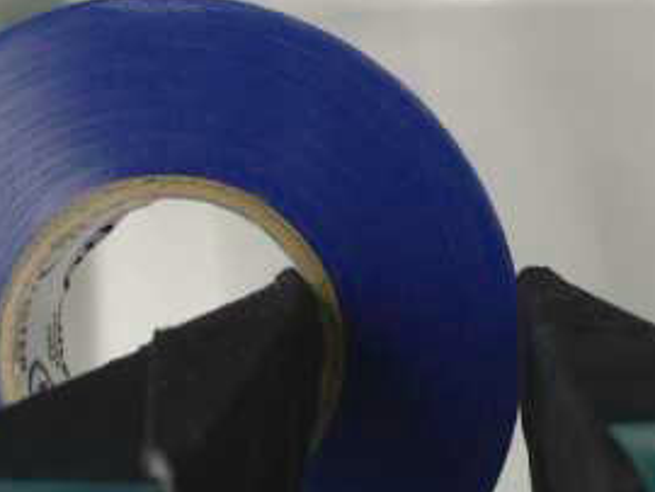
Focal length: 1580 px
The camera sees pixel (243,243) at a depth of 25.2cm.
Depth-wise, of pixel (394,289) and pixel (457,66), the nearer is pixel (394,289).
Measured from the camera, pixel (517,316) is 14.1cm away.
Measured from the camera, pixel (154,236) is 25.1cm away.
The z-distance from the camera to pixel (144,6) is 14.5cm.
